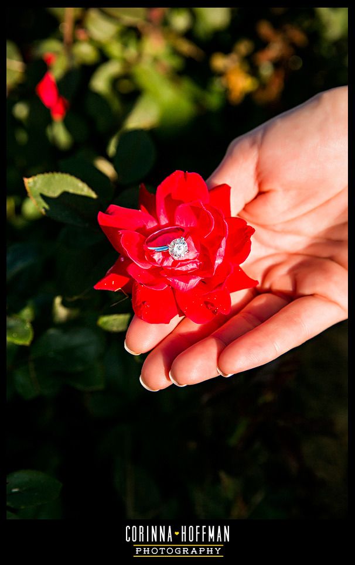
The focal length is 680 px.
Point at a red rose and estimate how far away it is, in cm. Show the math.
Location: (187, 256)
Opposite edges: (133, 307), (229, 187)
Size in pixels = √((229 − 133)² + (307 − 187)²) = 154 px
Physical size ≈ 7.6 cm
Distance = focal length × physical size / size in pixels = 680 × 7.6 / 154 = 33.6 cm
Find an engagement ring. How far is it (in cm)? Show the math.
Location: (174, 248)
Opposite edges: (149, 249), (188, 247)
Size in pixels = √((188 − 149)² + (249 − 247)²) = 39 px
Physical size ≈ 1.9 cm
Distance = focal length × physical size / size in pixels = 680 × 1.9 / 39 = 33.1 cm
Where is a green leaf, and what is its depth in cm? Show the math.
Location: (55, 188)
Opposite edges: (26, 188), (91, 188)
Size in pixels = 91 − 26 = 65 px
Physical size ≈ 3.4 cm
Distance = focal length × physical size / size in pixels = 680 × 3.4 / 65 = 35.6 cm
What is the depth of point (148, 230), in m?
0.34
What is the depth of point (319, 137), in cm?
38.5
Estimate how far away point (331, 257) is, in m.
0.40
